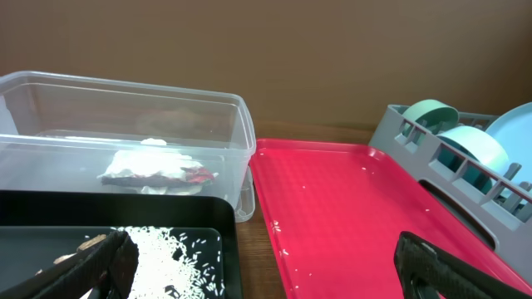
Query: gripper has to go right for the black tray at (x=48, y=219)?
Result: no
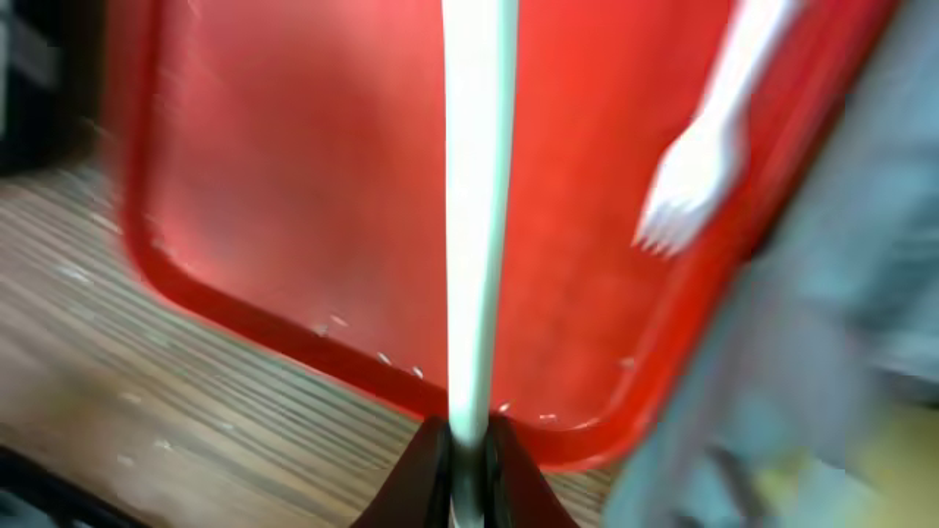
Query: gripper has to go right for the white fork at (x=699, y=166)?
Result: yes
